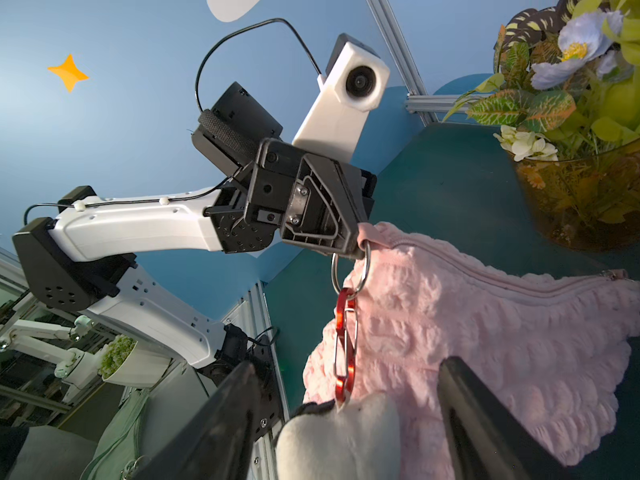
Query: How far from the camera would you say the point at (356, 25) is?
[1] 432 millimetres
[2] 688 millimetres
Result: 2
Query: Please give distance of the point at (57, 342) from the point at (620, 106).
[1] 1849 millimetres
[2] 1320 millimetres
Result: 1
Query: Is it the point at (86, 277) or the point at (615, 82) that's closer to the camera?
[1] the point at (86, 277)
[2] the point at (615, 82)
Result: 2
